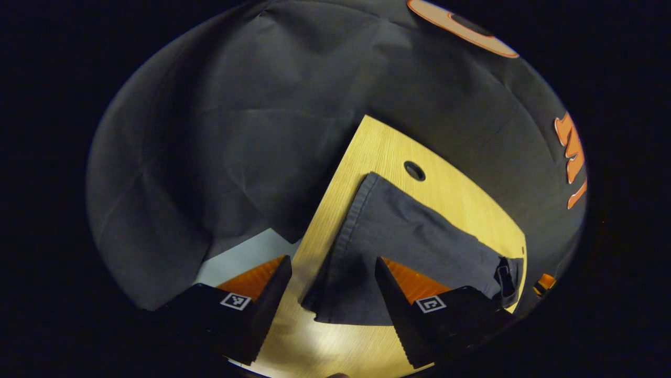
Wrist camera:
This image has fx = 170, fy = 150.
does the spot at pixel (365, 111) exceed 0.55 m in distance from the camera
(Y/N)
=> N
So how far away from us is the spot at pixel (465, 134) in this picture?
=> 0.315 m
Along the viewing direction, how far away is the spot at pixel (398, 122)?
=> 0.394 m
